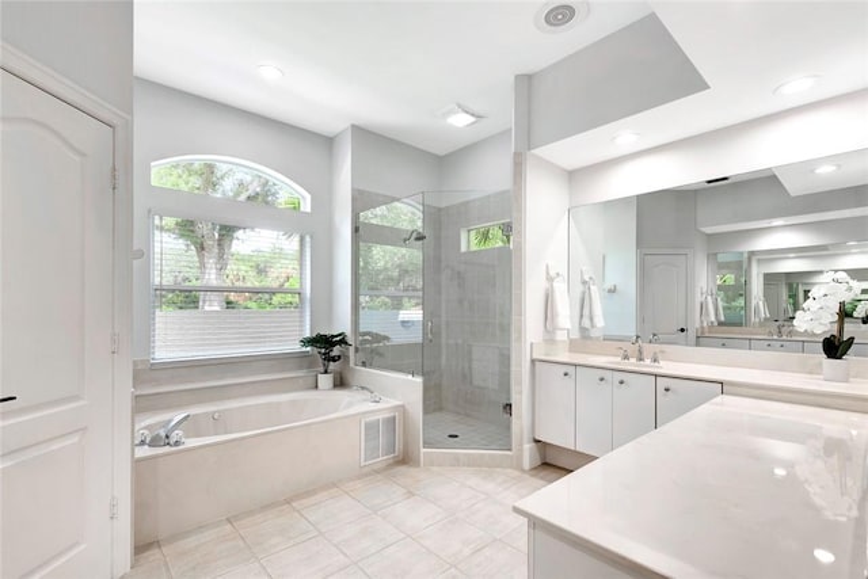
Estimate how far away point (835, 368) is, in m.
2.119
